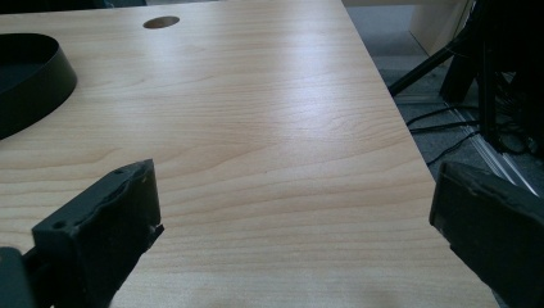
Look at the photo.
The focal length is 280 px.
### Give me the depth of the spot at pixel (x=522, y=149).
The spot at pixel (x=522, y=149) sits about 38.2 inches away.

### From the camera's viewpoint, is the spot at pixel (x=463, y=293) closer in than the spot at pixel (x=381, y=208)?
yes

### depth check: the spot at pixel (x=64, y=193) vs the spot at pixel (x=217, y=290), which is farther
It's the spot at pixel (x=64, y=193).

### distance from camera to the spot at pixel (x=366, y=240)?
5.1 inches from the camera.

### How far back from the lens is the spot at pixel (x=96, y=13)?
Around 17.6 inches.

